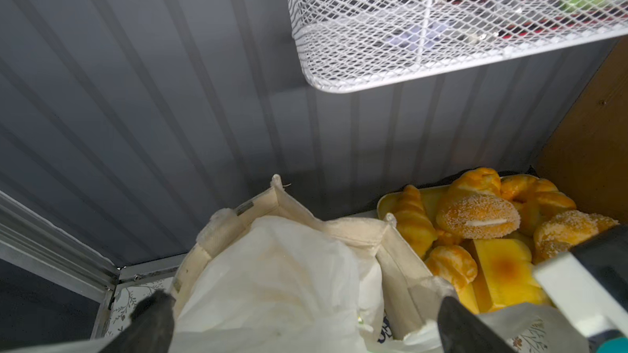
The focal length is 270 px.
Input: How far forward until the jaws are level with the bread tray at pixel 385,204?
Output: 13.3 inches.
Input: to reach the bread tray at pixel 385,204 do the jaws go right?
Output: Yes.
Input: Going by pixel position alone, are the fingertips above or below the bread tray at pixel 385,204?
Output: Below.
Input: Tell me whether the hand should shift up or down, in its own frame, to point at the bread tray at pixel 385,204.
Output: Down.
